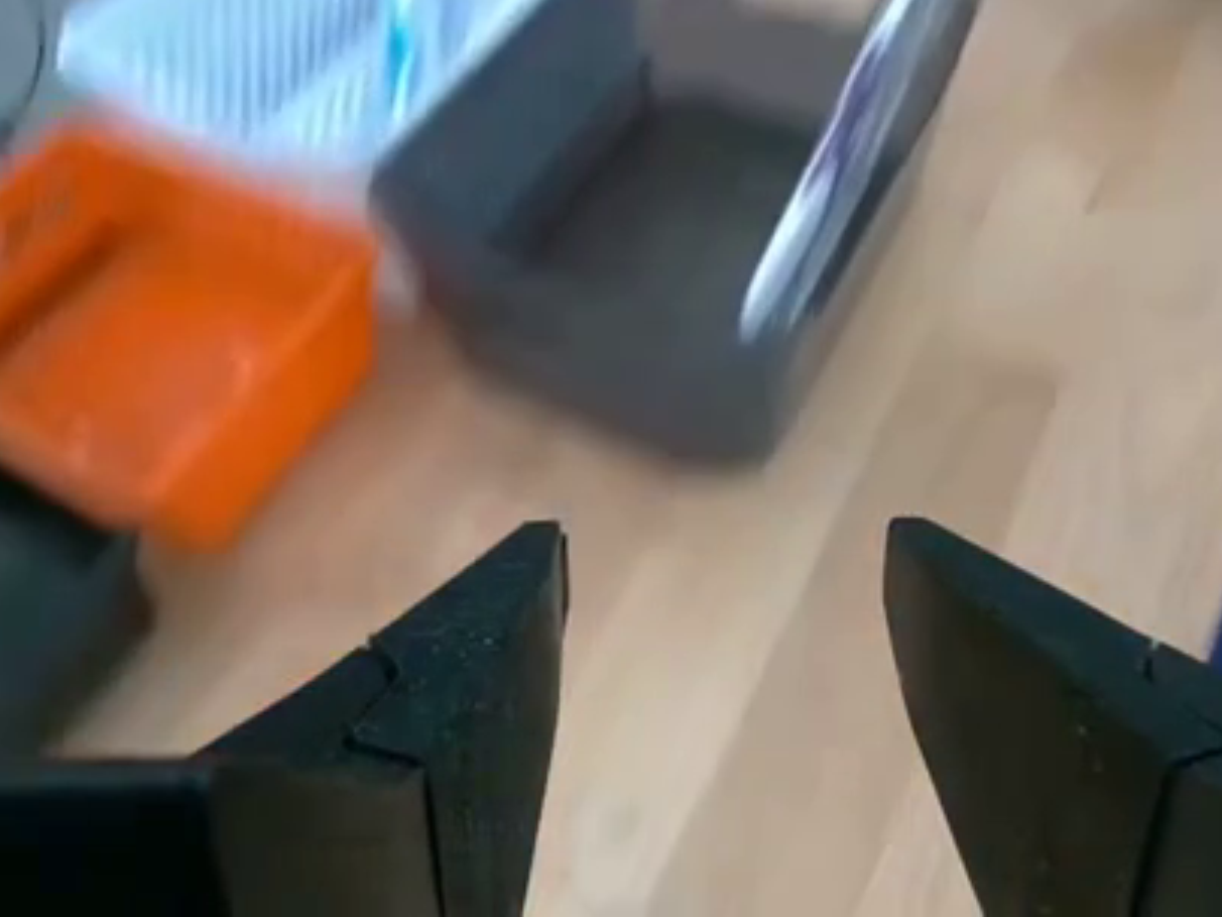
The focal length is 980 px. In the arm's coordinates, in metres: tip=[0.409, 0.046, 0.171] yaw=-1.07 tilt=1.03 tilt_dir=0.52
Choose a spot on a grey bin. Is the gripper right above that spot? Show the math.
Grey bin: at (642, 267)
Spot straight below the gripper: (689, 893)
Offset right in the picture ≈ -0.010 m
Offset up in the picture ≈ 0.213 m
Picture right, in the arm's axes = (cos(yaw), sin(yaw)) = (cos(-1.07), sin(-1.07)) = (0.480, -0.877)
Picture up, in the arm's axes = (-sin(yaw), cos(yaw)) = (0.877, 0.480)
Move = offset right × picture right + offset up × picture up = -0.010 × (0.480, -0.877) + 0.213 × (0.877, 0.480) = (0.182, 0.111) m
Goal = tip + move = (0.409, 0.046) + (0.182, 0.111) = (0.591, 0.157) m
Distance to move = √(0.182² + 0.111²) = 0.213 m
Lined up (within 0.02 m)? 0.213 ≥ 0.02, so no
